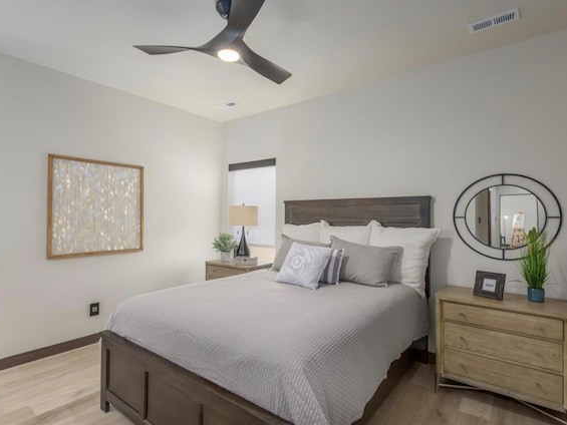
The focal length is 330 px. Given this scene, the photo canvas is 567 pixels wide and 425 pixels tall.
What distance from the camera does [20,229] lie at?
2.77 m

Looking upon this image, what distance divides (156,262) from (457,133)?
3.41m

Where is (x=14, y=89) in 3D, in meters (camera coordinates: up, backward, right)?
(1.05, -2.73, -2.30)

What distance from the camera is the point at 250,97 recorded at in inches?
143

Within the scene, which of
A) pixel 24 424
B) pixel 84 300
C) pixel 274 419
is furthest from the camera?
pixel 84 300

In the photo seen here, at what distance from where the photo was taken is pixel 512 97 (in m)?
2.59

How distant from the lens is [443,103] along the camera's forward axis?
289 cm

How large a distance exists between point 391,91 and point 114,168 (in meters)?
2.92

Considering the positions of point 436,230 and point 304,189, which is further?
point 304,189

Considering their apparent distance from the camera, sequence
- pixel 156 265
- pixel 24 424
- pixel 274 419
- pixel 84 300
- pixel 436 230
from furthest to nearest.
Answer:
pixel 156 265
pixel 84 300
pixel 436 230
pixel 24 424
pixel 274 419

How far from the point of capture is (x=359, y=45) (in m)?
2.56

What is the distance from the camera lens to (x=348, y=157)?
344 centimetres

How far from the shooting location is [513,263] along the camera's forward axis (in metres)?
2.56

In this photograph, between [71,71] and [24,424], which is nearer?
[24,424]

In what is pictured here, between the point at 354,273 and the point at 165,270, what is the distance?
2422mm

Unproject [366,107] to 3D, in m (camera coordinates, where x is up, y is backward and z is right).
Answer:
(1.06, -3.32, 0.84)

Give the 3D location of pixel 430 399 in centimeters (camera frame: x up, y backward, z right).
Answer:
(-130, -228, 101)

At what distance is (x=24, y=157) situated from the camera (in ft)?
9.16

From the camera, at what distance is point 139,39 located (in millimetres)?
2462

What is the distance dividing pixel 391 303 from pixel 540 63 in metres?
2.13

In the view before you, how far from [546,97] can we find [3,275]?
4.52m

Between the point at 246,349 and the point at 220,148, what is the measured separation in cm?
357

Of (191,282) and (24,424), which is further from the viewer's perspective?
(191,282)
